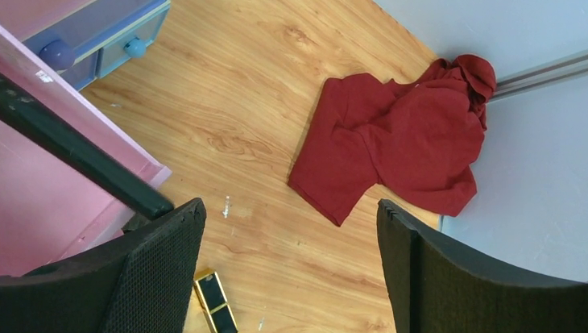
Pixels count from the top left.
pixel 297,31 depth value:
19.2 inches
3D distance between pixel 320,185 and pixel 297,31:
8.6 inches
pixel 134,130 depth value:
14.2 inches
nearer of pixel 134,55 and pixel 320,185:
Pixel 134,55
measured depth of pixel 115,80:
14.0 inches
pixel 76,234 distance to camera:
7.2 inches
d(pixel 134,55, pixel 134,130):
2.9 inches
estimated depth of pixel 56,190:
7.1 inches
